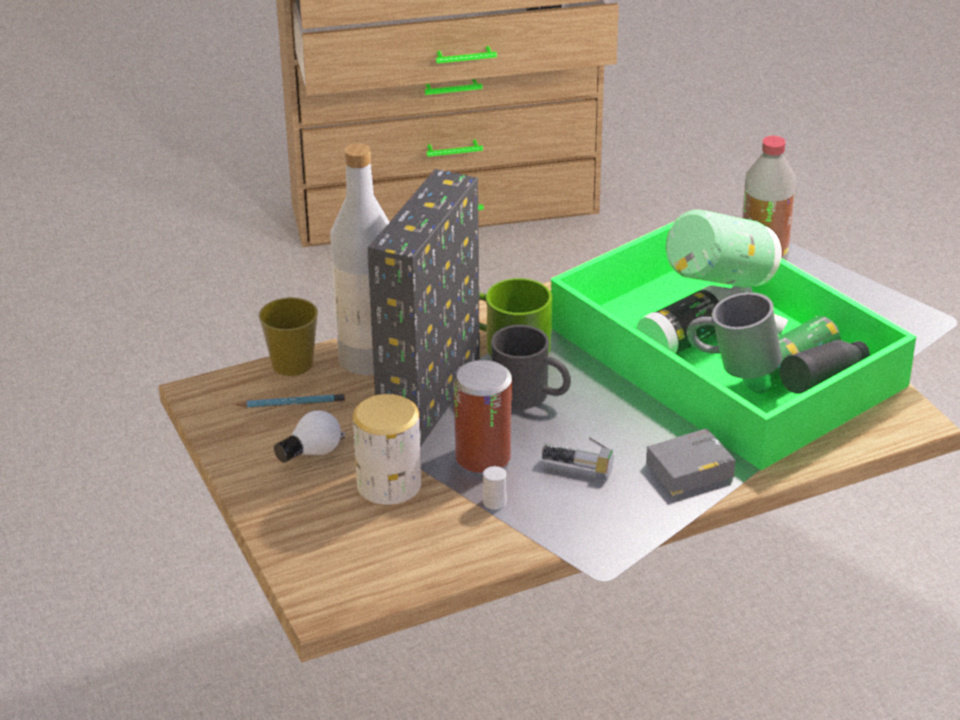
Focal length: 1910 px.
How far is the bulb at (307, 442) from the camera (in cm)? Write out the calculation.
True size ~ 7.0 cm
Opposite edges: (291, 459), (333, 417)
Size in pixels = sqrt((333 - 291)**2 + (459 - 417)**2) = 59 px
Depth = focal length * true size / size in pixels = 1910 * 7.0 / 59 = 226.6 cm
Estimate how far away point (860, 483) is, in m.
3.21
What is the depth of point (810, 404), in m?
2.24
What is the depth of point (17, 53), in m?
4.53
